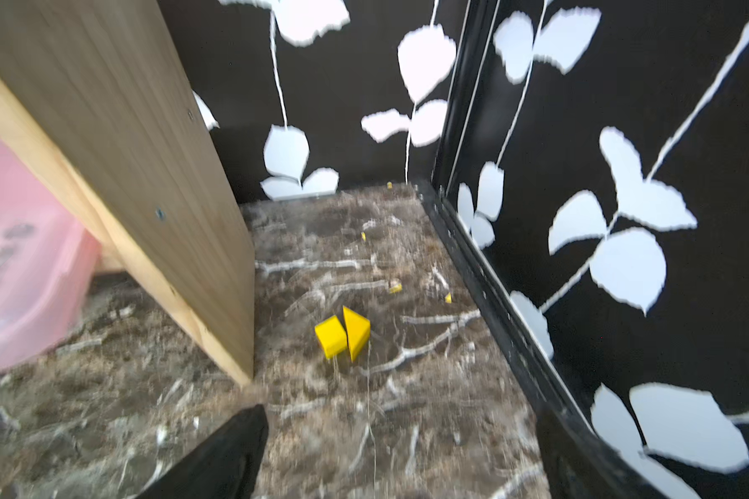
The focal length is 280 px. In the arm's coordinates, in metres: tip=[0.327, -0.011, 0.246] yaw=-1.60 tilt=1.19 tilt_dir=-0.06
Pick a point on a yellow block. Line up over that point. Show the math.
Yellow block: at (331, 333)
Where the gripper would land: (383, 488)
Gap right in the image ≈ -0.068 m
Gap up in the image ≈ 0.133 m
Image right, in the arm's axes = (cos(yaw), sin(yaw)) = (cos(-1.60), sin(-1.60)) = (-0.029, -1.000)
Image up, in the arm's axes = (-sin(yaw), cos(yaw)) = (1.000, -0.029)
Move = gap right × image right + gap up × image up = -0.068 × (-0.029, -1.000) + 0.133 × (1.000, -0.029) = (0.135, 0.064) m
New position = tip + move = (0.327, -0.011) + (0.135, 0.064) = (0.462, 0.053) m
Length of the move = √(0.135² + 0.064²) = 0.149 m
Lined up already (within 0.02 m)? 0.149 ≥ 0.02, so no
